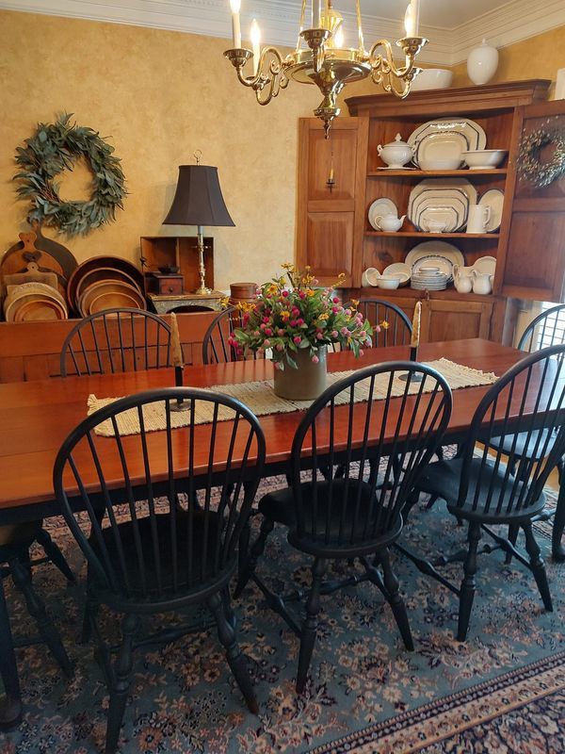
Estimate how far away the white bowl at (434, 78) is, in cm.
371.7
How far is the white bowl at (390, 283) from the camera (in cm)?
402.0
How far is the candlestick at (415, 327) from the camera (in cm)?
195.5
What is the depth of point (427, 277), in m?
3.969
